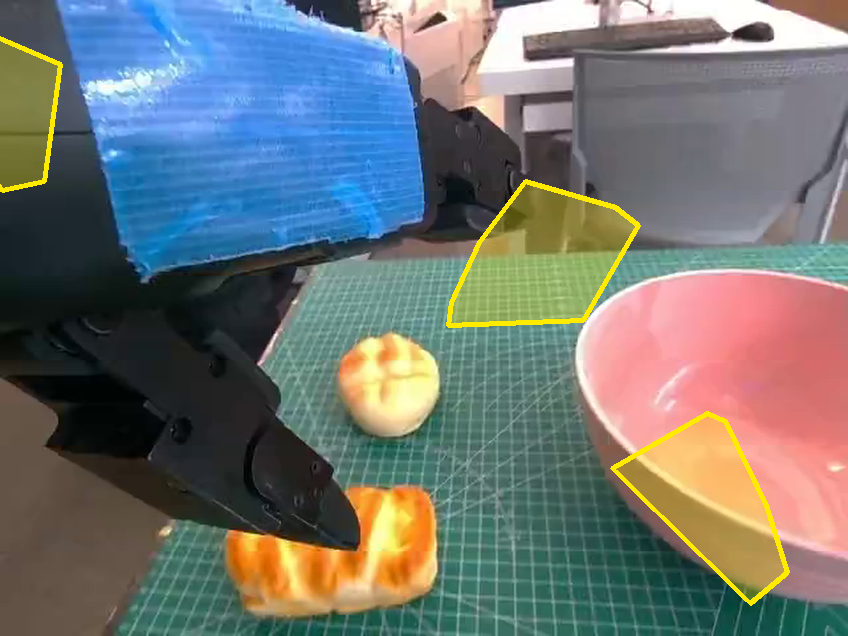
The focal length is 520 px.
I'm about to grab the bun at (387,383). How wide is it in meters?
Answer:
Close to 0.07 metres.
